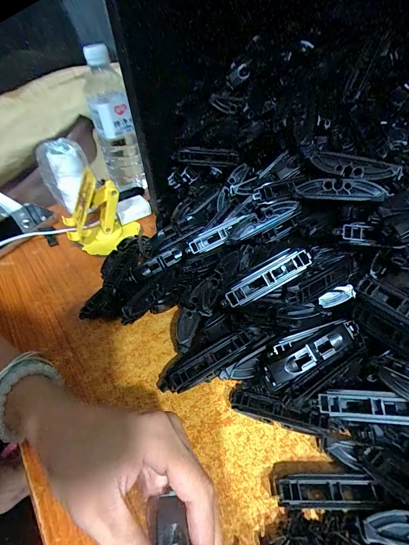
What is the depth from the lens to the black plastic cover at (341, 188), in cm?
26.3
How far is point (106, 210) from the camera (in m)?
0.37
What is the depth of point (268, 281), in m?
0.23
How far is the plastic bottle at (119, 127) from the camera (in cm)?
47.8
